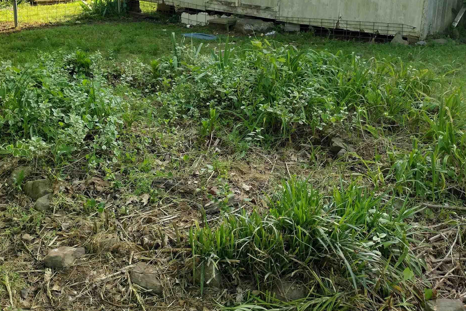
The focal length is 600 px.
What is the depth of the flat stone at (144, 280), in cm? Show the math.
Opposite edges: (129, 272), (162, 285)
Physical span ≈ 15.5 cm
Span in the image = √((162 − 129)² + (285 − 272)²) = 35 px
Distance = focal length × physical span ÷ span in the image = 600 × 15.5 ÷ 35 = 265.7 cm
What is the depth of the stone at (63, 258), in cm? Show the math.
Opposite edges: (41, 260), (85, 251)
Physical span ≈ 20.7 cm
Span in the image = √((85 − 41)² + (260 − 251)²) = 45 px
Distance = focal length × physical span ÷ span in the image = 600 × 20.7 ÷ 45 = 276.0 cm
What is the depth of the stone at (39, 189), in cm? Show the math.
Opposite edges: (24, 190), (52, 190)
Physical span ≈ 16.6 cm
Span in the image = 52 − 24 = 28 px
Distance = focal length × physical span ÷ span in the image = 600 × 16.6 ÷ 28 = 355.7 cm
